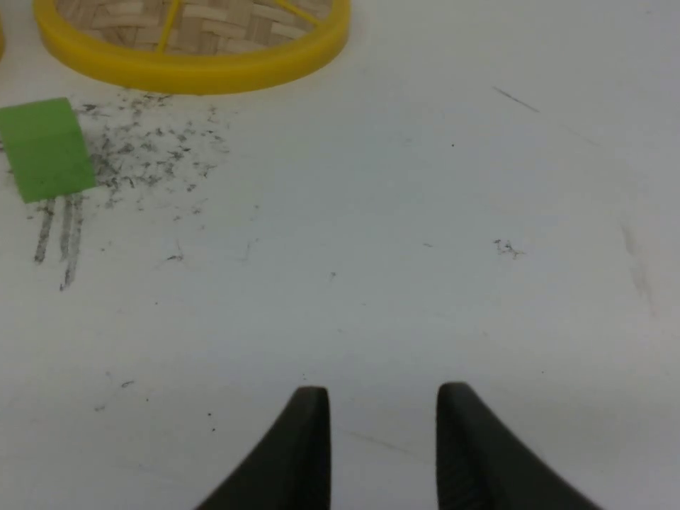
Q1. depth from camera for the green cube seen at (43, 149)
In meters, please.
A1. 0.265 meters

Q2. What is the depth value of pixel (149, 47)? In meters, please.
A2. 0.361 meters

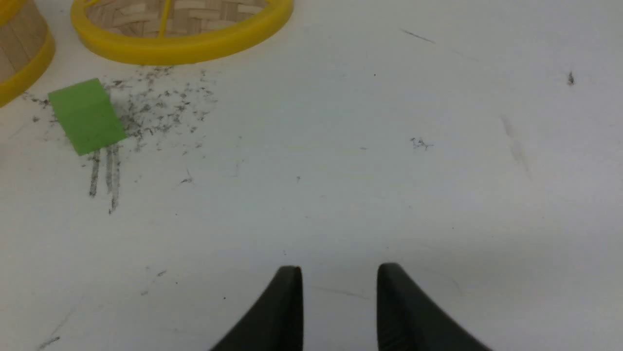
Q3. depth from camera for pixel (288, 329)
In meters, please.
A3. 0.090 meters

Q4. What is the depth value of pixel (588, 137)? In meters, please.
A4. 0.274 meters

